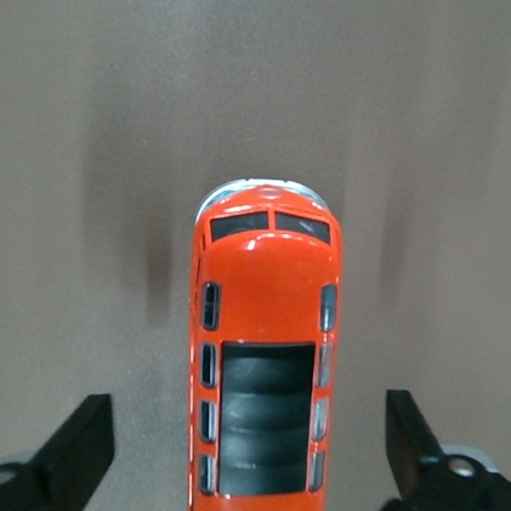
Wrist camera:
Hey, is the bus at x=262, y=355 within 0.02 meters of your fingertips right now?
No.
